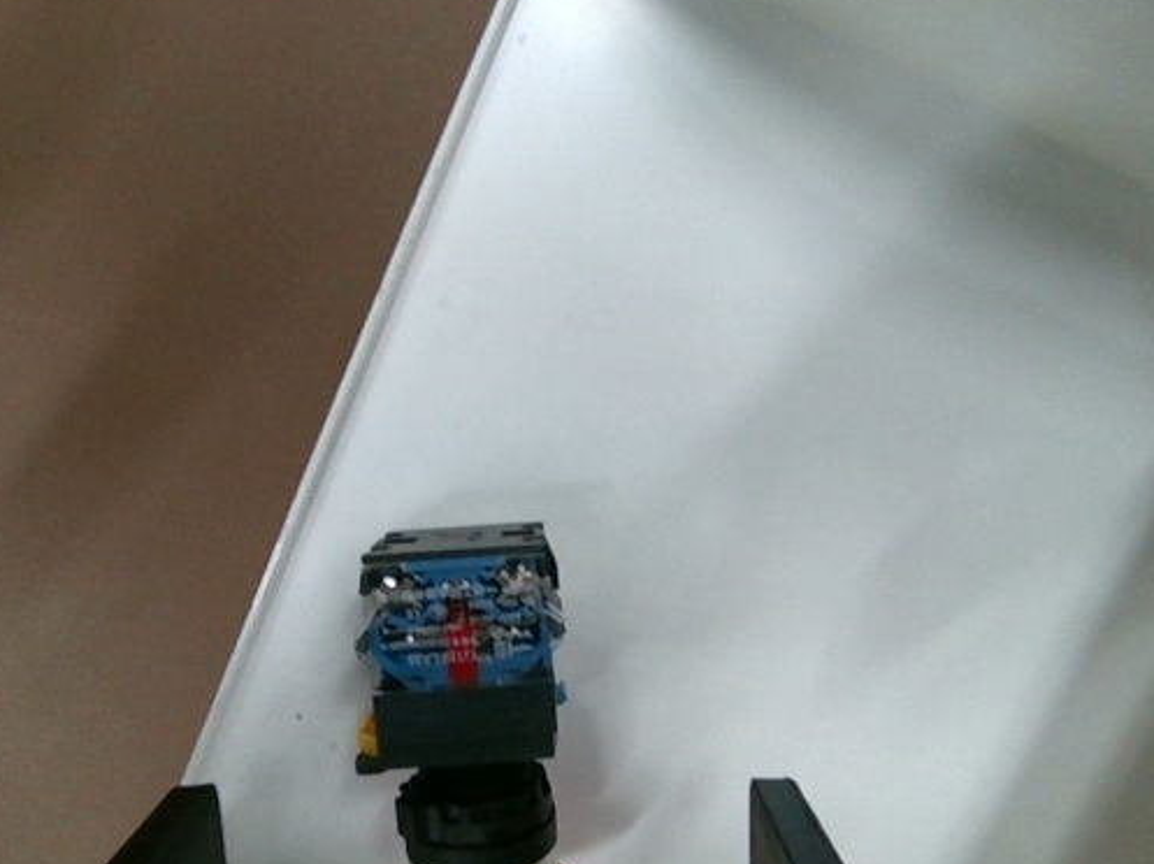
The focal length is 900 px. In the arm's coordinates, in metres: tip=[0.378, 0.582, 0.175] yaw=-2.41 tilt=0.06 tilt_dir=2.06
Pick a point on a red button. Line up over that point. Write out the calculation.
Red button: at (465, 711)
Going straight down, the gripper lands at: (487, 797)
Offset right in the picture ≈ -0.004 m
Offset up in the picture ≈ 0.016 m
Picture right, in the arm's axes = (cos(yaw), sin(yaw)) = (cos(-2.41), sin(-2.41)) = (-0.744, -0.668)
Picture up, in the arm's axes = (-sin(yaw), cos(yaw)) = (0.668, -0.744)
Move = offset right × picture right + offset up × picture up = -0.004 × (-0.744, -0.668) + 0.016 × (0.668, -0.744) = (0.014, -0.009) m
Goal = tip + move = (0.378, 0.582) + (0.014, -0.009) = (0.392, 0.573) m
Distance to move = √(0.014² + (-0.009)²) = 0.017 m
Lined up already (within 0.02 m)? 0.017 < 0.02, so yes
